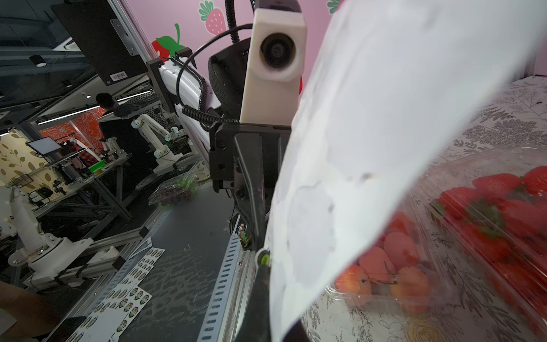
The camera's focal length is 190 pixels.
Operator: depth of the spot at column 347, row 304
Give it in inches. Format: JSON
Robot: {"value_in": 10.7}
Operator: Estimate the real-world distance between the spot at column 78, row 328 and the spot at column 177, row 31. Give it in inches. Format: JSON
Robot: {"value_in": 30.3}
Operator: How much distance separates the camera from the spot at column 467, row 220? Give it in inches. Format: JSON
Robot: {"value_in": 9.5}
Operator: Which is further into the scene, the spot at column 177, row 31 or the spot at column 78, row 328? Format: JSON
Robot: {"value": "spot at column 177, row 31"}
